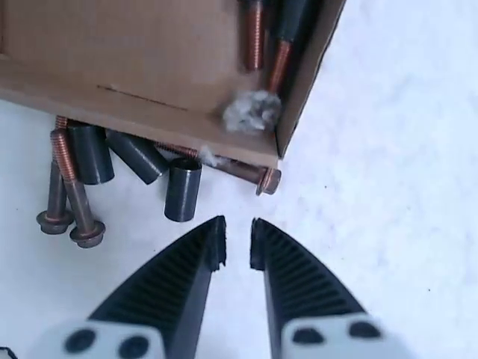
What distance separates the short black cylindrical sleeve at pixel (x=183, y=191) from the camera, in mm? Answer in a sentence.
Seen from the camera, the short black cylindrical sleeve at pixel (x=183, y=191) lies at a depth of 181 mm.
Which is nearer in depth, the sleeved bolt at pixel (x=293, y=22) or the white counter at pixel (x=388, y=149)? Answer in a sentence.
Comparing the sleeved bolt at pixel (x=293, y=22) with the white counter at pixel (x=388, y=149), the nearer to the camera is the sleeved bolt.
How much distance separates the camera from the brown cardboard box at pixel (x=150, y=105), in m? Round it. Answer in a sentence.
The camera sees the brown cardboard box at pixel (x=150, y=105) at a depth of 0.17 m.
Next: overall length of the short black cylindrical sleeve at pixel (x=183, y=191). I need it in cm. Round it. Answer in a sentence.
Taking its longest dimension, the short black cylindrical sleeve at pixel (x=183, y=191) measures about 4 cm.
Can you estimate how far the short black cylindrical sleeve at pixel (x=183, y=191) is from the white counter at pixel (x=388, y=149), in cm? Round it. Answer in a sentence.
The Euclidean distance from the white counter at pixel (x=388, y=149) to the short black cylindrical sleeve at pixel (x=183, y=191) measures 12 cm.
